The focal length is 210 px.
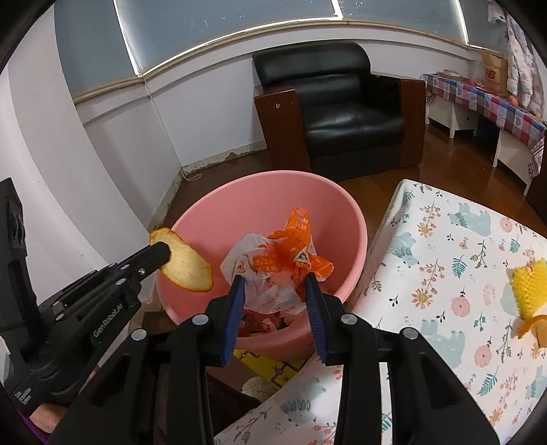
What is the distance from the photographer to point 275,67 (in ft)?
3.555

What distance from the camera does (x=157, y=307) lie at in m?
0.746

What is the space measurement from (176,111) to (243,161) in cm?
70.6

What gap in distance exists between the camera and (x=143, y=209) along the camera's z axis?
112.8cm

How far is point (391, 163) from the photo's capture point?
3.359 feet

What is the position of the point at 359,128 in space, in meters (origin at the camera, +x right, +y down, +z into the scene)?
(0.408, -0.468, 0.876)

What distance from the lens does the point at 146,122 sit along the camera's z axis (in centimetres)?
120.1

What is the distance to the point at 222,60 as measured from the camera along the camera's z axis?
1.122 m

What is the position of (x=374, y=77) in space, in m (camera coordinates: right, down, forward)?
(0.588, -0.874, 0.909)

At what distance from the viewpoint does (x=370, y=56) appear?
113.2cm

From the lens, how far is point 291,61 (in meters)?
1.067

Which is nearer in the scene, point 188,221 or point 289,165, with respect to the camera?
point 188,221

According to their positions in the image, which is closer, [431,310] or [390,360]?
[390,360]

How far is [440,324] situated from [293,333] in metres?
0.131

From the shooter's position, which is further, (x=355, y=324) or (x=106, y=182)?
(x=106, y=182)

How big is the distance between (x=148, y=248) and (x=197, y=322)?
10.2 cm

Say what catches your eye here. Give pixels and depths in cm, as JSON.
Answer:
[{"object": "black armchair", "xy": [345, 103], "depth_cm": 110.2}, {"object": "floral cloth", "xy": [444, 260], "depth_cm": 16.1}, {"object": "peel", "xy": [186, 265], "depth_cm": 16.4}]

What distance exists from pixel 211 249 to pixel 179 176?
62.24 inches
